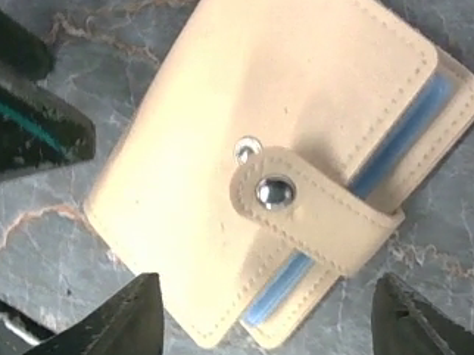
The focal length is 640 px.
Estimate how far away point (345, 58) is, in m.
0.159
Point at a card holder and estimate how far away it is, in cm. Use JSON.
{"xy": [309, 108], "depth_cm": 16.4}
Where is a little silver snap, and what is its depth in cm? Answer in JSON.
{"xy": [274, 190], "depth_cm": 15.2}
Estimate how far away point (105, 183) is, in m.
0.200
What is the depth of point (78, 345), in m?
0.099
